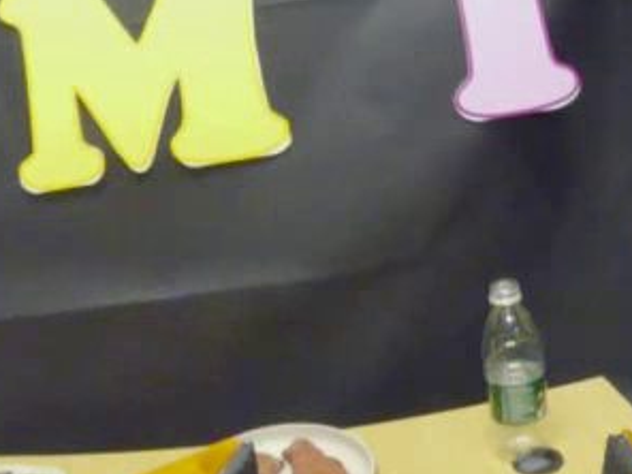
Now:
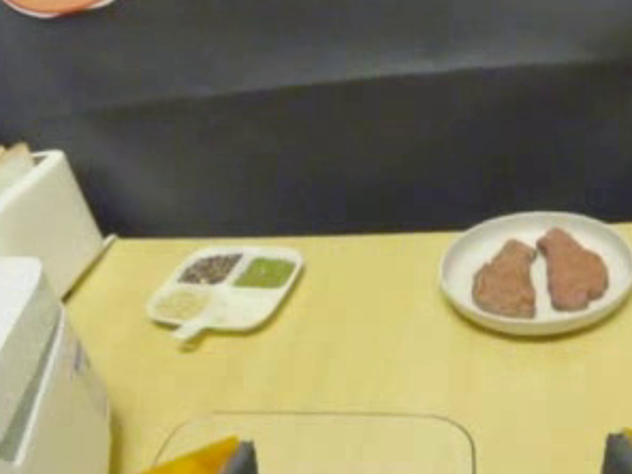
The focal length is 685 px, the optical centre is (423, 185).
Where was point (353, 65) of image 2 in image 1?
[90, 290]
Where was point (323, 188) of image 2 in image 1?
[79, 409]
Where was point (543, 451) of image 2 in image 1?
out of view
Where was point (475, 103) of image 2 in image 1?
[208, 322]
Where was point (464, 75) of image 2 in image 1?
[194, 297]
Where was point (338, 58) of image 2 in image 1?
[75, 285]
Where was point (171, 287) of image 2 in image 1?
out of view
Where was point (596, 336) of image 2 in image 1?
out of view
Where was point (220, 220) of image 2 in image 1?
out of view
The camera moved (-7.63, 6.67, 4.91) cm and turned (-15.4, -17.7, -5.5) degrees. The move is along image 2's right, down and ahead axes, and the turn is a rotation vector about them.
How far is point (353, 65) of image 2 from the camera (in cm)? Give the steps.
Same point in image 1: (90, 290)
Lens distortion: too large to triangulate
Estimated depth ≈ 84.9 cm
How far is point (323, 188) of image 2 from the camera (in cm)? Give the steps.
Same point in image 1: (79, 409)
Lens distortion: too large to triangulate
Estimated depth ≈ 91.2 cm
